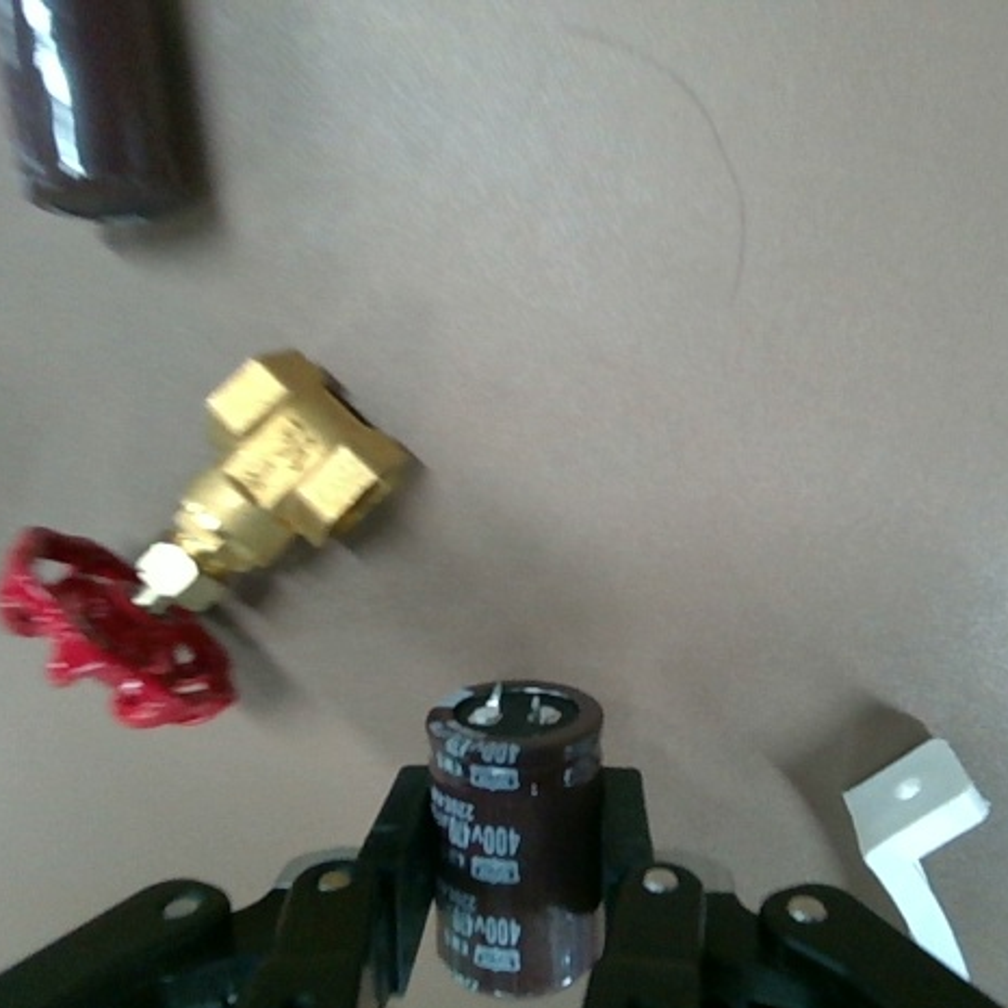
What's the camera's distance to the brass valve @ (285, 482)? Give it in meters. 0.165 m.
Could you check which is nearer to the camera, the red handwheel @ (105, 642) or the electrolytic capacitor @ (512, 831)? The electrolytic capacitor.
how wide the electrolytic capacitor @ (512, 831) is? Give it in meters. 0.027 m.
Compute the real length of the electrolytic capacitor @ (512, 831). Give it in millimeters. 51 mm.
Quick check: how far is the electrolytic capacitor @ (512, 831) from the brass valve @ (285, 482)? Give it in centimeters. 8.1 cm.
